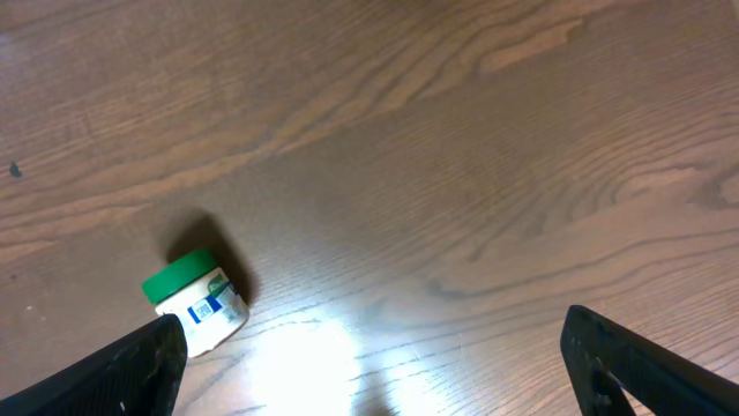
**In image terms, is the jar at column 198, row 303 left of the end effector?**
yes

**How far ahead along the tool axis is the jar at column 198, row 303 from the TCP (mm)?**
184

